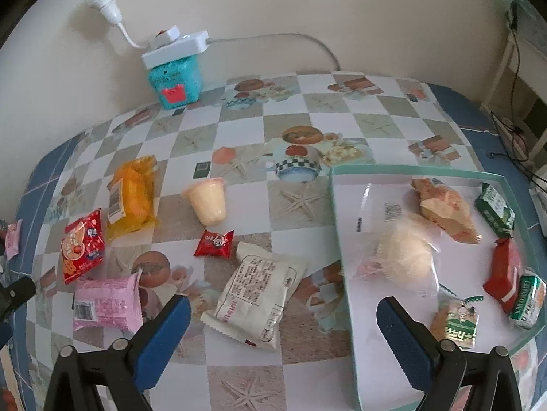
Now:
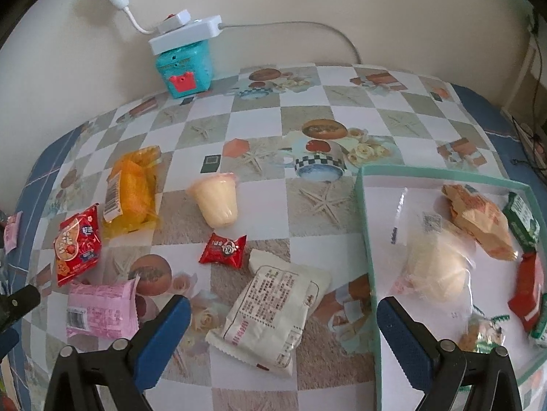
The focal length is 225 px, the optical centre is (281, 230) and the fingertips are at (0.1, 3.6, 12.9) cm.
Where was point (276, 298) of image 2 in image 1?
[260, 281]
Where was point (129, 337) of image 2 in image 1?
[130, 334]
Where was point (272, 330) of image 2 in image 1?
[257, 308]
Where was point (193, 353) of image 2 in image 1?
[189, 336]
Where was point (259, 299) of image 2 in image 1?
[245, 283]
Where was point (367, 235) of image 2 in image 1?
[337, 226]
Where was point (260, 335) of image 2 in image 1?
[246, 312]
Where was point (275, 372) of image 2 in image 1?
[262, 347]
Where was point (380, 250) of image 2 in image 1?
[348, 238]
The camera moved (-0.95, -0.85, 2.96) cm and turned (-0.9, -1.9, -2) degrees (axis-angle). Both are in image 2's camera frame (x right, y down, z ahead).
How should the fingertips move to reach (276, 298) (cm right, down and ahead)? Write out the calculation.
In image 1: (260, 281)
Lens distortion: small
Corrected for the turn = (260, 281) rotated by (0.9, 1.9, 2) degrees = (266, 277)
Shift in y = 277 - 298 = -21 px
Pixels from centre = 277 - 230 = 47 px
Depth = (focal length * move down - pixels from centre * move ahead) / shift = (225 * (-0.85) - 47 * 2.96) / (-21) = (-191.25 - 139.12) / (-21) = -330.37 / (-21) = 15.7 cm
Right of the camera = (x - centre x) * depth / focal length = (276 - 281) * 15.7 / 225 = -0.3 cm
Down from the camera = (y - centre y) * depth / focal length = (298 - 230) * 15.7 / 225 = 4.7 cm
Offset = (right, down, depth) - fingertips = (-0.3, 4.7, 15.7) - (0.1, 3.6, 12.9) = (-0.4, 1.1, 2.8) cm
Between the fingers? no
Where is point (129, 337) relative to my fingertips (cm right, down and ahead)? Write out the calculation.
In image 1: (130, 334)
Lens distortion: too large to triangulate
Depth by eye ~ 13.6 cm
Right of the camera ~ -12.4 cm
Down from the camera ~ 8.6 cm
Offset = (right, down, depth) - fingertips = (-12.4, 8.6, 13.6) - (0.1, 3.6, 12.9) = (-12.5, 5.0, 0.7) cm
Between the fingers? no
